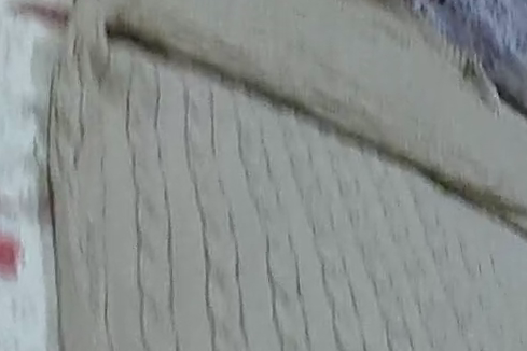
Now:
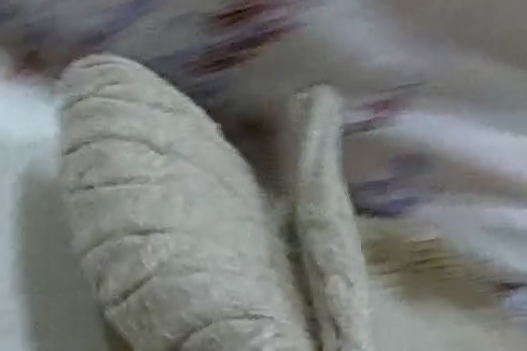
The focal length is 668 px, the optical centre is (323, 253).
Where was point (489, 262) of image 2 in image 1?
out of view
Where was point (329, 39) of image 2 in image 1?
out of view
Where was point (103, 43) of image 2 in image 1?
out of view
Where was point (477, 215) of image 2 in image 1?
out of view
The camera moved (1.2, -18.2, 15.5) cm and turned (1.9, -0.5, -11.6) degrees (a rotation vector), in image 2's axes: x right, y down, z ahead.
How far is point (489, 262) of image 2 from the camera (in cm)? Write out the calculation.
Same point in image 1: out of view, so can't triangulate
Estimated depth ≈ 28.0 cm
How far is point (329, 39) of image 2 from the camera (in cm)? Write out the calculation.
Same point in image 1: out of view, so can't triangulate
Estimated depth ≈ 18.9 cm
